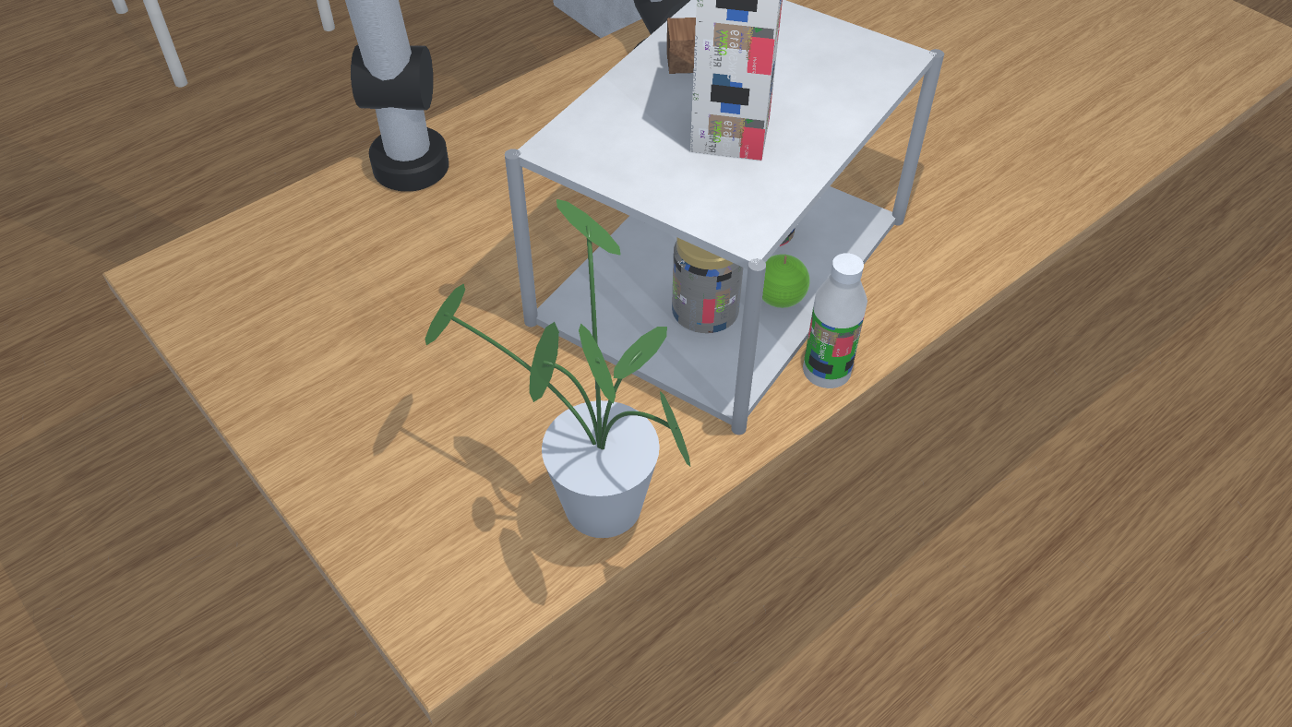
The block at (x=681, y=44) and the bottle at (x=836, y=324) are 0.321 metres apart.
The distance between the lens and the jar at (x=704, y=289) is 1.156 metres.
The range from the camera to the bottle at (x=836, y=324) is 1.104 metres.
